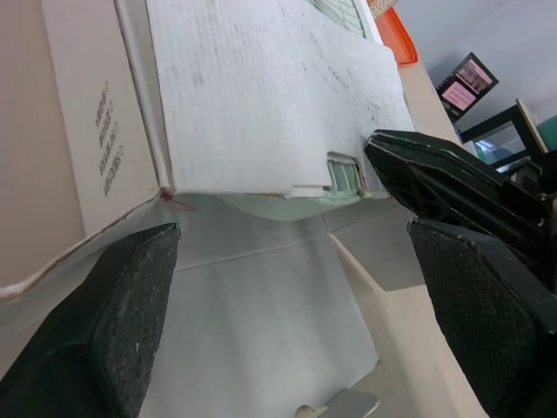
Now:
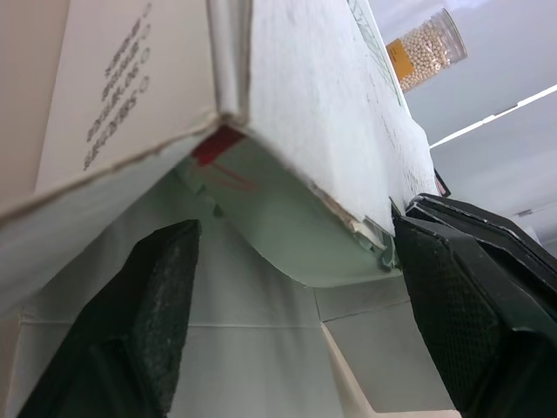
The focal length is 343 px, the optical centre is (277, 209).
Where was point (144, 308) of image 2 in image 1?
on the gripper
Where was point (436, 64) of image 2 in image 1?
out of view
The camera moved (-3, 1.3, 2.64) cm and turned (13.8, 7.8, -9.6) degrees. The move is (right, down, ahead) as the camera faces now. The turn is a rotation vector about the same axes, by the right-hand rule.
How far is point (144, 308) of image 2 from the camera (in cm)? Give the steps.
Same point in image 1: it moves with the camera, so can't triangulate
Depth ≈ 6.1 cm
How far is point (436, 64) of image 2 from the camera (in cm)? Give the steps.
Same point in image 1: out of view, so can't triangulate
Depth ≈ 40.6 cm
